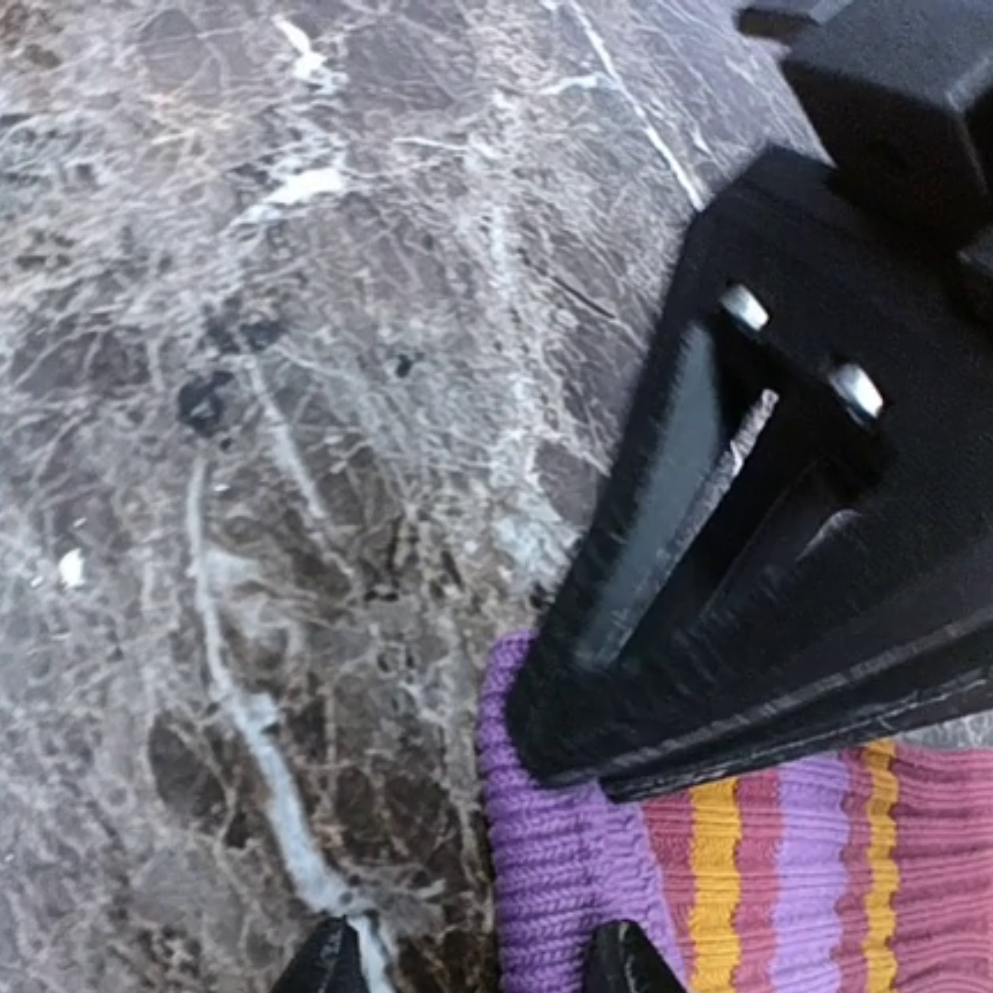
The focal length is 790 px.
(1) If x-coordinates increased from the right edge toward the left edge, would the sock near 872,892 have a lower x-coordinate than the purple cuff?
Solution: Yes.
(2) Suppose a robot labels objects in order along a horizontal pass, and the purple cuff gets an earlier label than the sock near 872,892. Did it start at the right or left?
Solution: Left.
